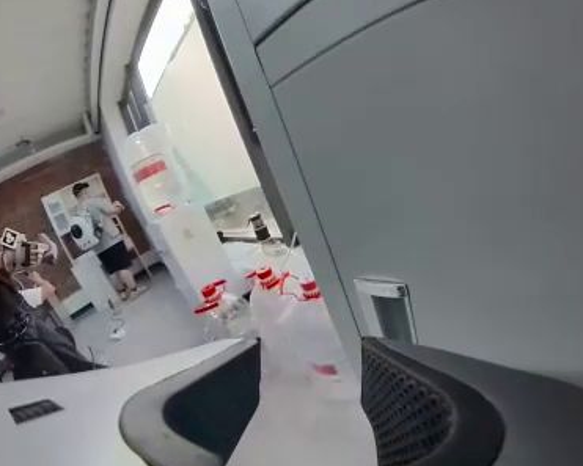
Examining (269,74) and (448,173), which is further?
(269,74)

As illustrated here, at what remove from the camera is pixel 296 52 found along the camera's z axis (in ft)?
0.356

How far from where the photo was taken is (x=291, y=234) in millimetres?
1386

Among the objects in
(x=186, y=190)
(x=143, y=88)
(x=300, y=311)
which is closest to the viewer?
(x=300, y=311)

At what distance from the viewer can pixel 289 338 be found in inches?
31.05

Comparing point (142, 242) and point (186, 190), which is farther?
point (142, 242)

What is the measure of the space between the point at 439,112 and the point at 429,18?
0.126ft

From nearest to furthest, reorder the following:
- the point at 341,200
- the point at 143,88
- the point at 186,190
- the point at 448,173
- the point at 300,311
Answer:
the point at 448,173 → the point at 341,200 → the point at 300,311 → the point at 186,190 → the point at 143,88

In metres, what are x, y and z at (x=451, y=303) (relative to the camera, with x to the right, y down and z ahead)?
(0.092, 0.042, 0.118)

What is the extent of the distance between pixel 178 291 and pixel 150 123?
1.771 meters

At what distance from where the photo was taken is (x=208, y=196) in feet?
6.697

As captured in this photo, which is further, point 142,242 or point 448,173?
point 142,242

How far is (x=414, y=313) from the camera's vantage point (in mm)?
142

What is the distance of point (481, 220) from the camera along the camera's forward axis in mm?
87

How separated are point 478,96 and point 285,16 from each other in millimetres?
106

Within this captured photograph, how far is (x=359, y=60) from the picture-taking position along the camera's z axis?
0.295 feet

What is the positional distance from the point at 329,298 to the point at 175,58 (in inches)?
80.61

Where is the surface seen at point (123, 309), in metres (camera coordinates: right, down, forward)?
(-2.015, 0.926, 2.510)

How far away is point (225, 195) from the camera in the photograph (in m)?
1.822

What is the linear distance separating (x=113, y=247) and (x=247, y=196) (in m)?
2.435

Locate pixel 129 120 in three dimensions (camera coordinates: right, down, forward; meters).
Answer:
(-2.133, -1.432, 2.620)

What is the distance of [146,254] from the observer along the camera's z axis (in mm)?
3433

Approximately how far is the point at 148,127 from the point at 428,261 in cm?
144.3
